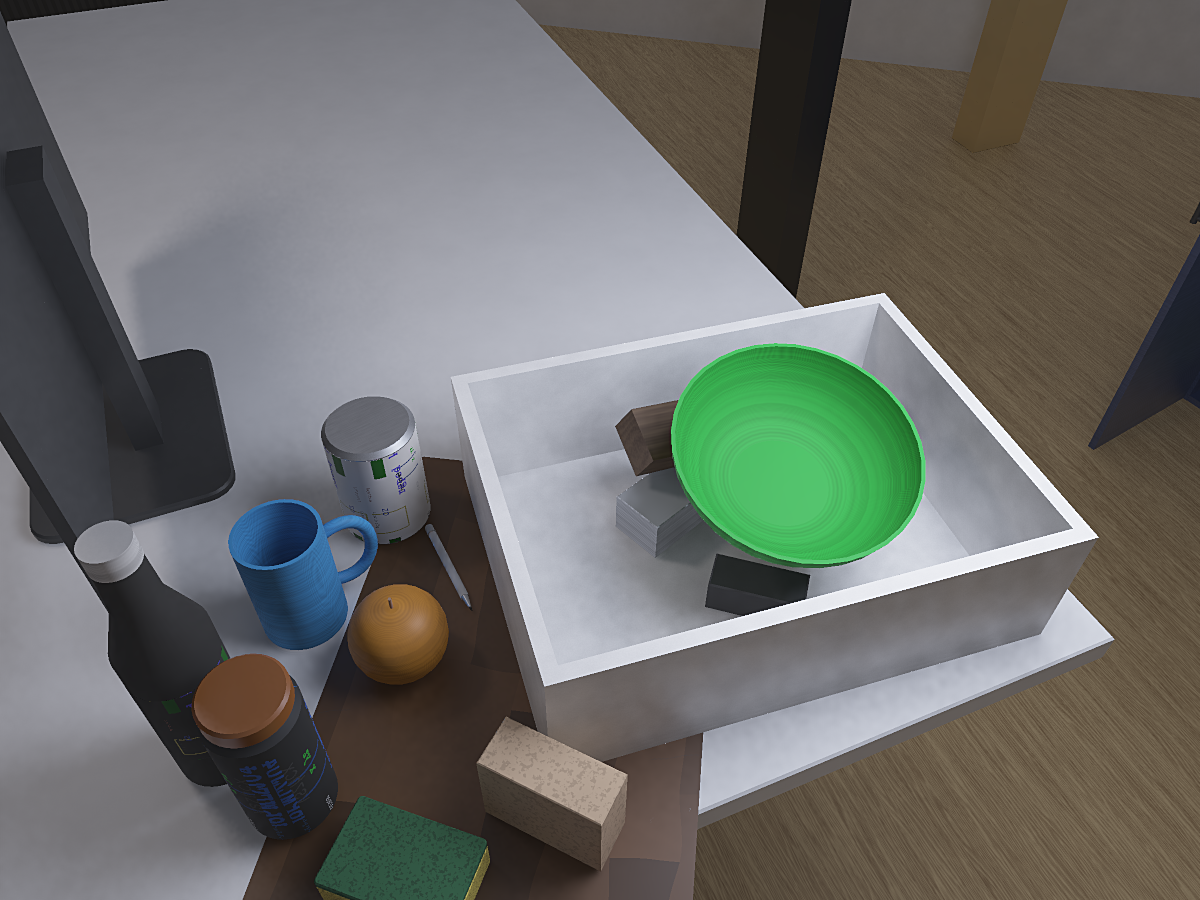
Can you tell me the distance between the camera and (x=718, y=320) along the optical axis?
1.026 metres

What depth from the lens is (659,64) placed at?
3200mm

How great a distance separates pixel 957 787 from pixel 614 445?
0.903m

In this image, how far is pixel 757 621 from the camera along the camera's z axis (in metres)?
0.608

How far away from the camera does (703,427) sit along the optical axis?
74.6 cm

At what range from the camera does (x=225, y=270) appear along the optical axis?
3.566 feet

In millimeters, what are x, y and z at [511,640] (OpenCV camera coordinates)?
(-69, 149, 737)

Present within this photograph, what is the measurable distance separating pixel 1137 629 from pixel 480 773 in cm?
141.9

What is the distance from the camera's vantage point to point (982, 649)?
730 mm

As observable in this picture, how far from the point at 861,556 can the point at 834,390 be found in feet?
0.529

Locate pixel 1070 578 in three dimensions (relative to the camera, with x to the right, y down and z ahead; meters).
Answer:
(0.345, 0.094, 0.690)

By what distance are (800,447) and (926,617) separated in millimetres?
170

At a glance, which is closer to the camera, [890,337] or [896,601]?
[896,601]

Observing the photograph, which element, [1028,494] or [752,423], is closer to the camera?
[1028,494]

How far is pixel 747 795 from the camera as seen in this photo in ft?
2.150

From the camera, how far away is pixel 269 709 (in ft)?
1.771

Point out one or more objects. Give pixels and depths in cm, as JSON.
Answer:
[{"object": "bowl", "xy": [797, 455], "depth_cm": 76.0}, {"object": "mug", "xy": [302, 584], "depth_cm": 68.1}]
